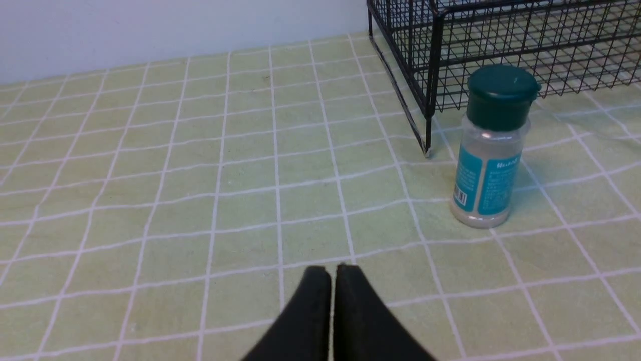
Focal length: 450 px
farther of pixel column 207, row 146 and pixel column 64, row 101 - pixel column 64, row 101
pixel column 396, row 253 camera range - 29.7 cm
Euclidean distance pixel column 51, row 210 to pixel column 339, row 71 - 30.1 cm
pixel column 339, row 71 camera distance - 48.5 cm
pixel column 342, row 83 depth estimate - 46.7 cm
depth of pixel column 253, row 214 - 33.7 cm
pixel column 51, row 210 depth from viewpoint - 36.0 cm
